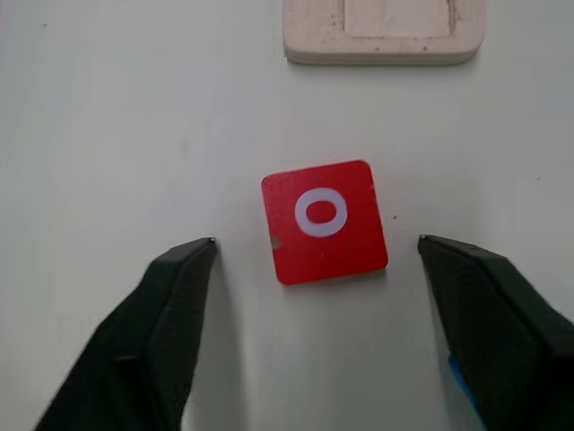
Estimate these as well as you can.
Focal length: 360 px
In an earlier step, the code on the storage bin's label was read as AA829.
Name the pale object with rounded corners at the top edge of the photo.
A wooden tray or board

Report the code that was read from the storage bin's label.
AA829

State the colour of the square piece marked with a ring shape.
The square piece is red.

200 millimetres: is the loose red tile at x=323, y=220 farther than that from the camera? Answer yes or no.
No.

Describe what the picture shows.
A red square tile with a white ring on it lies on a pale surface between two dark gripper fingers, with part of a light wooden tray or board above it.

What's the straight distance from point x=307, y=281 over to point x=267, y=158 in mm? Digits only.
39

